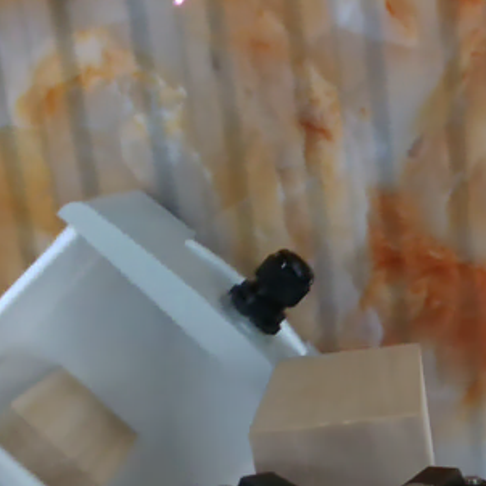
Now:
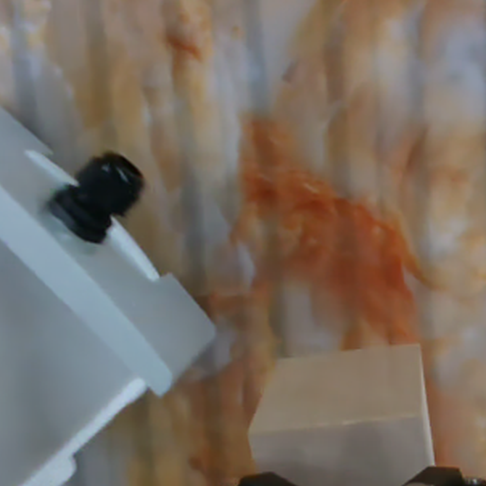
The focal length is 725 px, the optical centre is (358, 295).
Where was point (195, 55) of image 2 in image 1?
[326, 136]
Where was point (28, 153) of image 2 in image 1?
[189, 244]
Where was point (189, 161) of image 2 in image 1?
[320, 234]
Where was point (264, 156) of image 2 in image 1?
[391, 227]
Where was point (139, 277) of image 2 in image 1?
[294, 353]
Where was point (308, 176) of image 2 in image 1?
[432, 243]
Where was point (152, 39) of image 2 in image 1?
[284, 123]
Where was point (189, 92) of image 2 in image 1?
[320, 171]
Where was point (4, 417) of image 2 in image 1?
[148, 479]
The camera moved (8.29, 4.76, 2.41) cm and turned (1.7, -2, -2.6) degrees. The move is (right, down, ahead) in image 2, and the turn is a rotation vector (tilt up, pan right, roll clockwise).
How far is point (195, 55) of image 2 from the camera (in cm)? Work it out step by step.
In image 1: (326, 136)
Lens distortion: small
Corrected for the turn = (326, 136) rotated by (-1.7, 2, 2.6) degrees = (358, 158)
Parallax in x = 358 − 195 = 163 px
Pixels from centre = 358 − 358 = 0 px
Depth = (focal length × move right − pixels from centre × move ahead) / parallax = (725 × 8.29 − 0 × 2.41) / 163 = (6010.25 − 0) / 163 = 6010.25 / 163 = 36.9 cm
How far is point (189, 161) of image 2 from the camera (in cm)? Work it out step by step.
In image 1: (320, 234)
Lens distortion: small
Corrected for the turn = (320, 234) rotated by (-1.7, 2, 2.6) degrees = (348, 255)
Parallax in x = 348 − 189 = 159 px
Pixels from centre = 348 − 358 = -10 px
Depth = (focal length × move right − pixels from centre × move ahead) / parallax = (725 × 8.29 − (-10) × 2.41) / 159 = (6010.25 − (-24.1)) / 159 = 6034.35 / 159 = 38.0 cm
